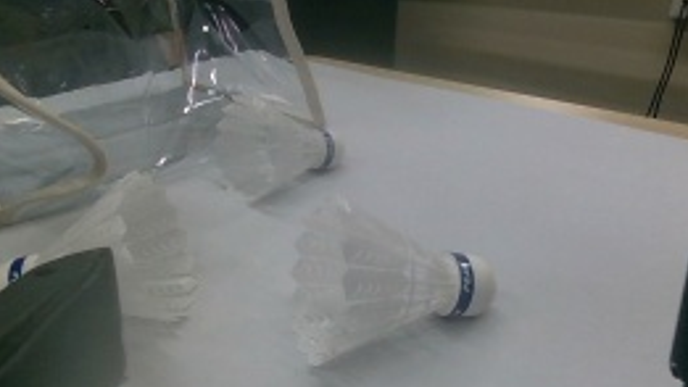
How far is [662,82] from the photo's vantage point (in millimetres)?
1499

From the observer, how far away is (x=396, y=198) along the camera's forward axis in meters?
0.341

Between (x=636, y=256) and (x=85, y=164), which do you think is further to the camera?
(x=85, y=164)

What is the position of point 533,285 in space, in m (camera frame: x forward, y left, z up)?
(0.256, -0.085, -0.042)

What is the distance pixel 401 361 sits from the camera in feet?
0.698

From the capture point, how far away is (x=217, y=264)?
0.280m

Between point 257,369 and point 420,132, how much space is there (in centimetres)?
27.7

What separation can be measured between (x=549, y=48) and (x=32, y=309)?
177.6cm

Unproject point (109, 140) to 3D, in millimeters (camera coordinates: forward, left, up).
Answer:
(440, 179, 40)

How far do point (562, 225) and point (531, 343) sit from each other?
10.5cm

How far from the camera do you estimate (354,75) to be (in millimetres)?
619

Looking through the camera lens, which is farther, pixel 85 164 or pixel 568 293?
pixel 85 164

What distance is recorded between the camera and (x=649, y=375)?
0.663 ft

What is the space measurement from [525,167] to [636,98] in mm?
1378

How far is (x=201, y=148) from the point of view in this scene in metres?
0.427

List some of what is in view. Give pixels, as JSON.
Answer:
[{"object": "bag", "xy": [54, 72]}]

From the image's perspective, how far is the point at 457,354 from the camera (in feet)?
0.709

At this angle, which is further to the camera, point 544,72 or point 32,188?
point 544,72
